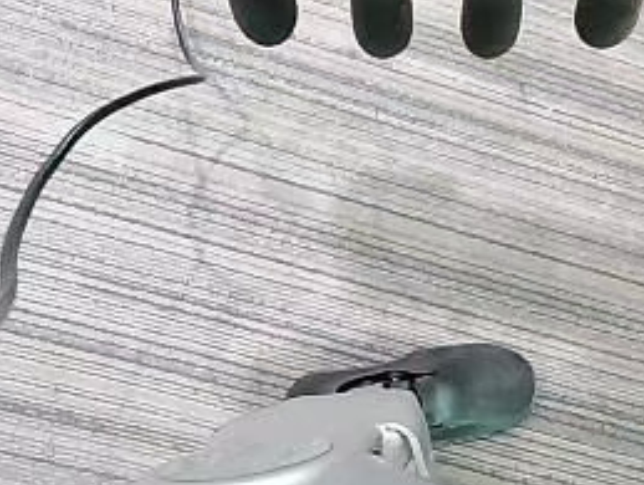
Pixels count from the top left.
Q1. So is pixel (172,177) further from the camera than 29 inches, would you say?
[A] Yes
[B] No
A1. [B] No

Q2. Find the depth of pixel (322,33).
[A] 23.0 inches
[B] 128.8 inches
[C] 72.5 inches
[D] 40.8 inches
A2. [A] 23.0 inches

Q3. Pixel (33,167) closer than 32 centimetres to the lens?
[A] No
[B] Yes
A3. [A] No

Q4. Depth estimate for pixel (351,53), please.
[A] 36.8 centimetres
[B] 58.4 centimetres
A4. [B] 58.4 centimetres

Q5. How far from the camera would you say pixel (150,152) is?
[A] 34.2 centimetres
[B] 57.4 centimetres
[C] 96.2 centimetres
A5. [B] 57.4 centimetres

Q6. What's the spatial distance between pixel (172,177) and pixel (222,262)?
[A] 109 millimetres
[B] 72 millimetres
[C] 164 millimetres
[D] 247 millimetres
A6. [B] 72 millimetres

